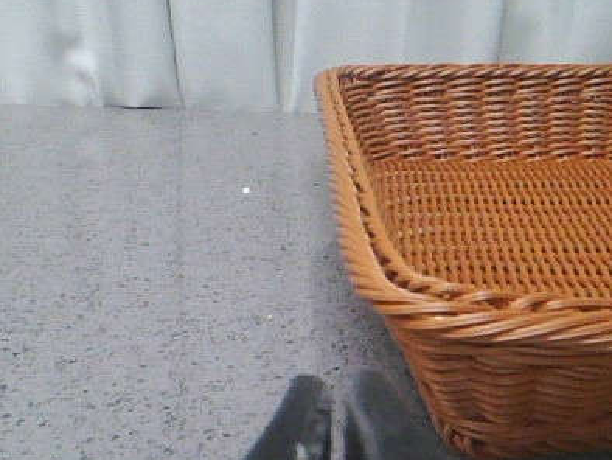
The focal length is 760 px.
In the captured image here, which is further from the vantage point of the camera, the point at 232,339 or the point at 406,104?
the point at 406,104

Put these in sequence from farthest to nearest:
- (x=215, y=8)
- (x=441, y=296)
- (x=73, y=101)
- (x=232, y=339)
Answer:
(x=73, y=101) → (x=215, y=8) → (x=232, y=339) → (x=441, y=296)

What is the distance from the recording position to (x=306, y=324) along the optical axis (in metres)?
0.318

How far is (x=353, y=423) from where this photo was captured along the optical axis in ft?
0.318

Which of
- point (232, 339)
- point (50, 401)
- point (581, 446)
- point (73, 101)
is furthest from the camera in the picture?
point (73, 101)

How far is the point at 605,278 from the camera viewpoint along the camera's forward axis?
1.102 ft

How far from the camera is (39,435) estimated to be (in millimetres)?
250

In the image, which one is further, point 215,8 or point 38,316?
point 215,8

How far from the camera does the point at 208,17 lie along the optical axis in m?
0.616

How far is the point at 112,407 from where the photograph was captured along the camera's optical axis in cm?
26.3

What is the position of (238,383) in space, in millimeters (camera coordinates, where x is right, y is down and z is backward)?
(-24, 55, -277)

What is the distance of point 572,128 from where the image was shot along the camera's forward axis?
0.498 m

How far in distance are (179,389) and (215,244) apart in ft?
0.428

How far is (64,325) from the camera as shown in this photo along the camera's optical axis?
0.316 m

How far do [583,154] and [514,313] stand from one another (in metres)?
0.343

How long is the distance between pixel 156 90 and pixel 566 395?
50.0cm

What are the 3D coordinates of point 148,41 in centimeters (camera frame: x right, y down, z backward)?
(-12.6, -15.1, -62.4)

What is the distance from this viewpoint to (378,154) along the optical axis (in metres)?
0.487

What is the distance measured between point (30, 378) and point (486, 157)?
0.319m

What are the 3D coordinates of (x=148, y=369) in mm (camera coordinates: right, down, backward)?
(-58, 52, -285)

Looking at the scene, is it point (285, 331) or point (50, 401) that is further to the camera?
point (285, 331)

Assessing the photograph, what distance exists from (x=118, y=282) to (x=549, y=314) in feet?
0.725

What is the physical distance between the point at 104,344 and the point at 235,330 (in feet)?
0.166
